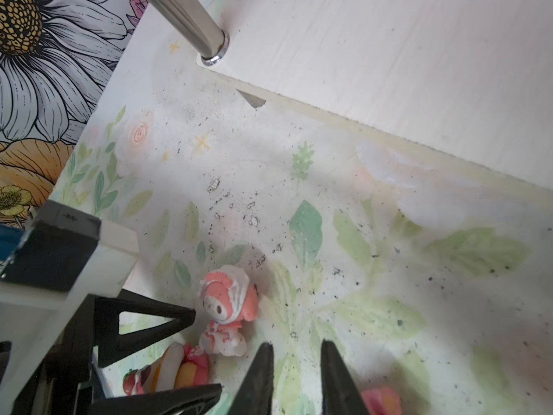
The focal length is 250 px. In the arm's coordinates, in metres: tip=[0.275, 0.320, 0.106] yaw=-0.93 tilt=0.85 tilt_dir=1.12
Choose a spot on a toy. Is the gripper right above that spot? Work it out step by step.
Toy: pixel (230, 300)
Spot straight below the gripper: (355, 323)
Offset right in the image ≈ -0.086 m
Offset up in the image ≈ 0.015 m
Image right, in the arm's axes = (cos(yaw), sin(yaw)) = (cos(-0.93), sin(-0.93)) = (0.598, -0.802)
Image up, in the arm's axes = (-sin(yaw), cos(yaw)) = (0.802, 0.598)
Move = offset right · image right + offset up · image up = -0.086 · (0.598, -0.802) + 0.015 · (0.802, 0.598) = (-0.039, 0.078) m
Target = tip + move = (0.275, 0.320) + (-0.039, 0.078) = (0.236, 0.398) m
Distance to move = √((-0.039)² + 0.078²) = 0.087 m
Lined up (within 0.02 m)? 0.087 ≥ 0.02, so no
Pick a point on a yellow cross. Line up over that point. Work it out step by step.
Yellow cross: pixel (200, 141)
Spot straight below the gripper: (355, 323)
Offset right in the image ≈ -0.172 m
Offset up in the image ≈ 0.181 m
Image right, in the arm's axes = (cos(yaw), sin(yaw)) = (cos(-0.93), sin(-0.93)) = (0.598, -0.802)
Image up, in the arm's axes = (-sin(yaw), cos(yaw)) = (0.802, 0.598)
Move = offset right · image right + offset up · image up = -0.172 · (0.598, -0.802) + 0.181 · (0.802, 0.598) = (0.042, 0.246) m
Target = tip + move = (0.275, 0.320) + (0.042, 0.246) = (0.317, 0.566) m
Distance to move = √(0.042² + 0.246²) = 0.250 m
Already lined up (within 0.02 m)? 0.250 ≥ 0.02, so no
